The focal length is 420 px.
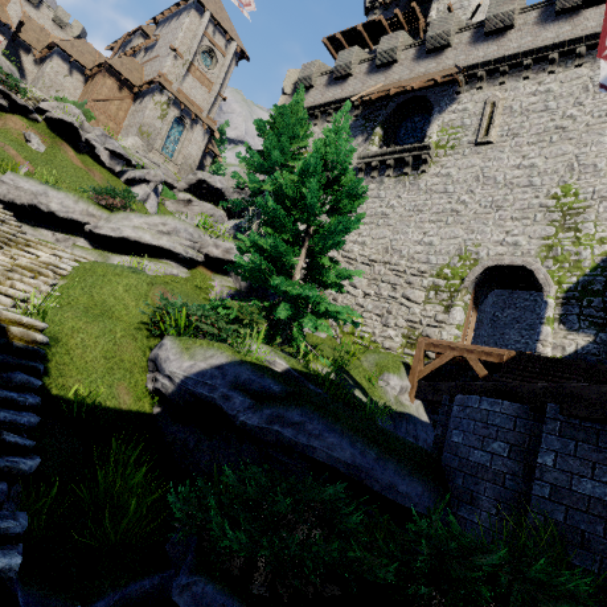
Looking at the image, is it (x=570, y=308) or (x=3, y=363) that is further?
(x=570, y=308)

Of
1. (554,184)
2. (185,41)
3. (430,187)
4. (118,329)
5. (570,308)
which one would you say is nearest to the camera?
(118,329)

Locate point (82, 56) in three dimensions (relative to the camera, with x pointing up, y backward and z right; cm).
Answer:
(2119, -3665, -1894)

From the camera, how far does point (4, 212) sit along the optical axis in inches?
575

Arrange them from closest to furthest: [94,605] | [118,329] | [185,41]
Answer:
[94,605] → [118,329] → [185,41]

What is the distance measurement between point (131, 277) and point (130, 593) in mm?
8022

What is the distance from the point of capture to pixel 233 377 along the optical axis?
24.4 feet

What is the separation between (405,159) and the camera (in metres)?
20.9

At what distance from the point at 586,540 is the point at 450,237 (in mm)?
15143

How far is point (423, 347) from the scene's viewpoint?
1437cm

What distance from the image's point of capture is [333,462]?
248 inches

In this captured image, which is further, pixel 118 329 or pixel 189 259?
pixel 189 259

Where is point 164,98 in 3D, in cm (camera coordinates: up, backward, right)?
(1726, -3593, -1170)

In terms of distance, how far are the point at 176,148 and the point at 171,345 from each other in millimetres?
34056

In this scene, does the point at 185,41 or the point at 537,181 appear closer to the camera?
the point at 537,181

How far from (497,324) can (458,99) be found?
1898cm

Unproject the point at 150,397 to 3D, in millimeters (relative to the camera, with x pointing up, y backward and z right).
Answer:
(-1855, -8337, -3016)

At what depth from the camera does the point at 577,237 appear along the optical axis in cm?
1534

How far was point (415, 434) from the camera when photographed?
12.6 m

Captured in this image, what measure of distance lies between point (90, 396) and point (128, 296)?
373 cm

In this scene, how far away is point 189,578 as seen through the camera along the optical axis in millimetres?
3950

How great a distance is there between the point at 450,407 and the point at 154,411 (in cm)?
562

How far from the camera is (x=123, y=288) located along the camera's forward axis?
10.4 meters
